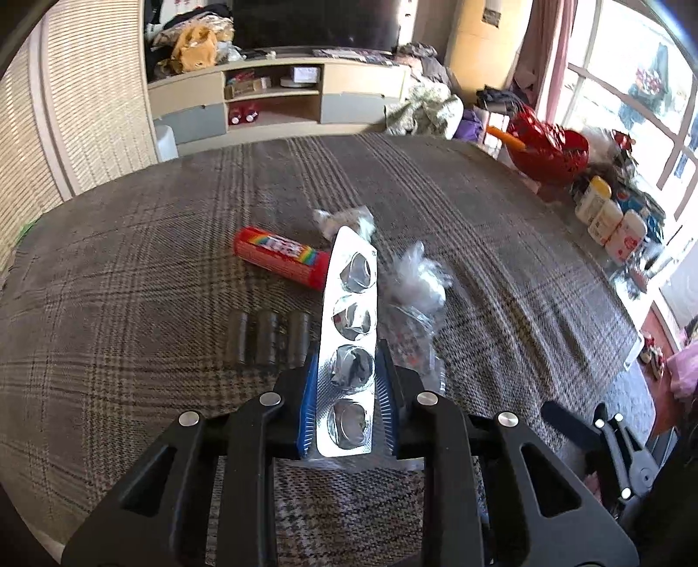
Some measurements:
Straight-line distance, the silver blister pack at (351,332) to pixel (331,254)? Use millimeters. 40 mm.
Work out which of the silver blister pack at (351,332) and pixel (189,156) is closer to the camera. The silver blister pack at (351,332).
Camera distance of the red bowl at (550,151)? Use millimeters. 376 mm.
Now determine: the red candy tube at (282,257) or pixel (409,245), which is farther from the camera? Pixel (409,245).
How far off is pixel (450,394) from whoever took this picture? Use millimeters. 168 mm.
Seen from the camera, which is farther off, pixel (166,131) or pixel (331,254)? Pixel (166,131).
